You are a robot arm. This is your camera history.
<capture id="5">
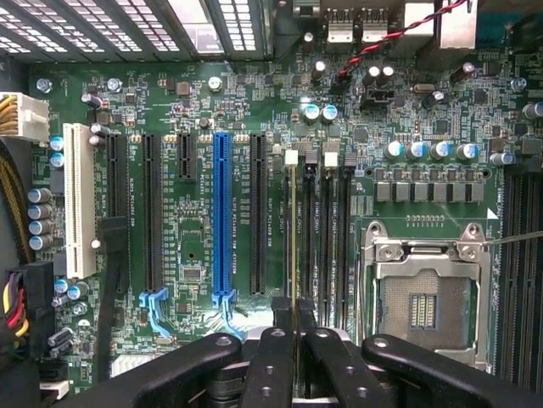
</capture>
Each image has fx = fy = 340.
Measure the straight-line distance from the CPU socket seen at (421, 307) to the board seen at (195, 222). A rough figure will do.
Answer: Roughly 14 centimetres
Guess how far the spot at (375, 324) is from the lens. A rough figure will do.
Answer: Roughly 19 centimetres
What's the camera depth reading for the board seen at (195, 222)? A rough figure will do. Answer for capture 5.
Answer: Roughly 20 centimetres
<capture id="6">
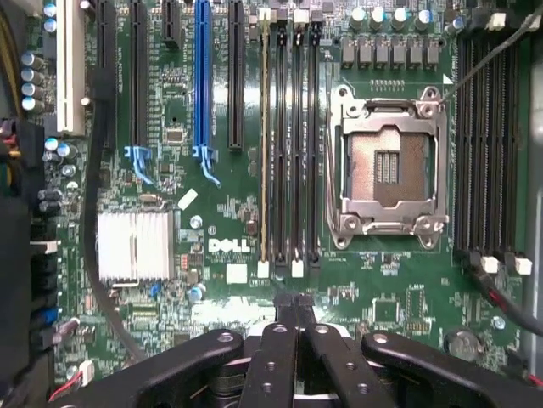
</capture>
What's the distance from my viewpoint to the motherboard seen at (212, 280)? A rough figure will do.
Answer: Roughly 22 centimetres
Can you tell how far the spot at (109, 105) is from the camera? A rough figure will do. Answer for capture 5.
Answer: Roughly 20 centimetres
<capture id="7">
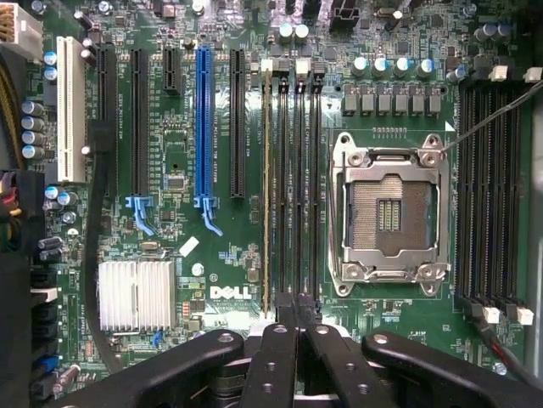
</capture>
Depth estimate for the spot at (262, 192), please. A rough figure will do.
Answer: Roughly 21 centimetres
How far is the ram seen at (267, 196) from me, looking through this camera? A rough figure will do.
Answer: Roughly 21 centimetres
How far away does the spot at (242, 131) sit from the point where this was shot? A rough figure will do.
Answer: Roughly 21 centimetres
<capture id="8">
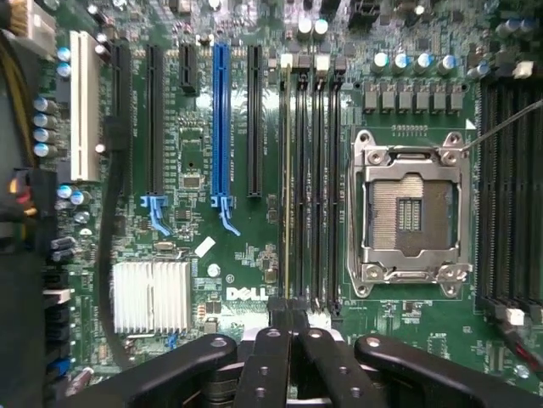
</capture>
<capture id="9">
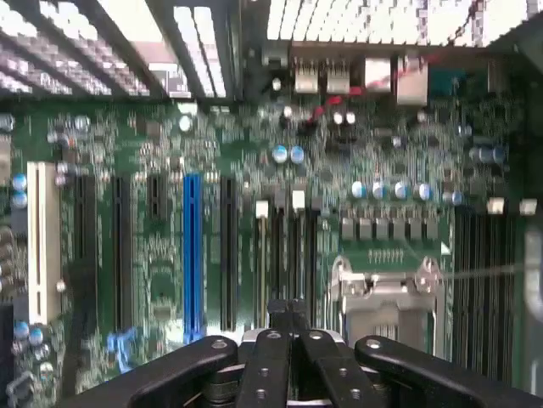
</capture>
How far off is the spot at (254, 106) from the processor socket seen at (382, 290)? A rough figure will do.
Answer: Roughly 14 centimetres
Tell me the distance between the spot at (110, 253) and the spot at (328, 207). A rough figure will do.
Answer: Roughly 13 centimetres
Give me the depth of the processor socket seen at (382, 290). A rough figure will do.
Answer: Roughly 20 centimetres
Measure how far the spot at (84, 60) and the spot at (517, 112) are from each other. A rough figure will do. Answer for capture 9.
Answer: Roughly 25 centimetres
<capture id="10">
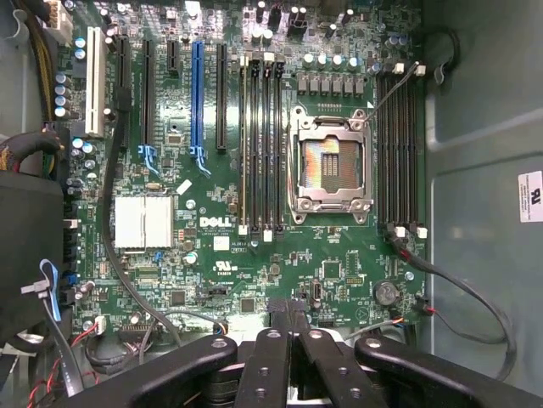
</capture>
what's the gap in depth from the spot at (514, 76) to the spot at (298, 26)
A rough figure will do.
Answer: Roughly 7 centimetres
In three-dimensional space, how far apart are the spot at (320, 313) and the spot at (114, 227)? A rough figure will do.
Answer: Roughly 19 centimetres
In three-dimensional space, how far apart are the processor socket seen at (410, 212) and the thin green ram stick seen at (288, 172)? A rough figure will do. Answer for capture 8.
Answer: Roughly 8 centimetres
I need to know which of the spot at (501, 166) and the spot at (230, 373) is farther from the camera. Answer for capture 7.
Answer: The spot at (501, 166)
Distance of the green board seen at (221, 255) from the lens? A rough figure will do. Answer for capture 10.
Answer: Roughly 29 centimetres
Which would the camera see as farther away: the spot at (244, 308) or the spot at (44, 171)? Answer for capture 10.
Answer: The spot at (244, 308)
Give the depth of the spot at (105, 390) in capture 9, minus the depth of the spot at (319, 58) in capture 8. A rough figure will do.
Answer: -11 centimetres
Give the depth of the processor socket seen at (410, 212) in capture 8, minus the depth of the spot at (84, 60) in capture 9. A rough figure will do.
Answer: 7 centimetres
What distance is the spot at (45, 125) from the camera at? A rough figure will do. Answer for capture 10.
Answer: Roughly 25 centimetres
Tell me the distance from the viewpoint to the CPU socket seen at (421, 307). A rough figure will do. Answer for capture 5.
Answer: Roughly 19 centimetres
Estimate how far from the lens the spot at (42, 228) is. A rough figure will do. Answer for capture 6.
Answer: Roughly 21 centimetres
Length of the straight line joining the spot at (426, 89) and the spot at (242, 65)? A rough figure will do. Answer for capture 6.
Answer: Roughly 12 centimetres
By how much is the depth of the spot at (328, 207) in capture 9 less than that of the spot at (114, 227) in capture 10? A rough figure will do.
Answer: 7 centimetres
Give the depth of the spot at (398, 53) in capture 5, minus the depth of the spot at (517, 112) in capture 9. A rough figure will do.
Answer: -3 centimetres
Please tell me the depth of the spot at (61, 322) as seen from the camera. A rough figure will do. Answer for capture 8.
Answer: Roughly 21 centimetres
